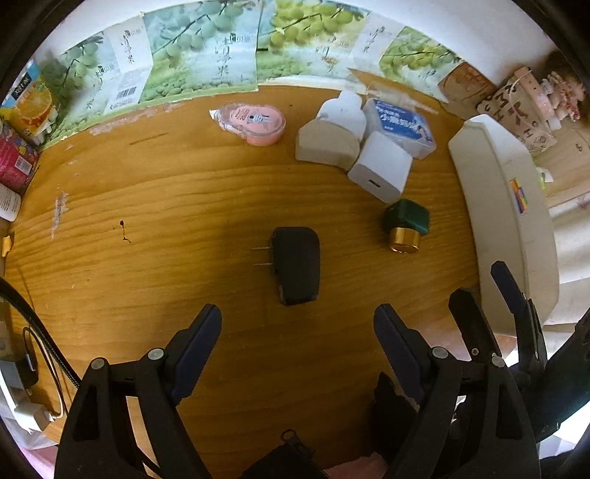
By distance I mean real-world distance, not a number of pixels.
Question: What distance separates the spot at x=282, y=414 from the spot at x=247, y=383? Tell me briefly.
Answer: About 0.05 metres.

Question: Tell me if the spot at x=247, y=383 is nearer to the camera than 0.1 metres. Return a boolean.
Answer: False

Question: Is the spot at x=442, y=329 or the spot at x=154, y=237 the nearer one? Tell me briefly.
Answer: It looks like the spot at x=154, y=237 is nearer.

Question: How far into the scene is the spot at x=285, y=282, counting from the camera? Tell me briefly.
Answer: Around 0.16 metres.

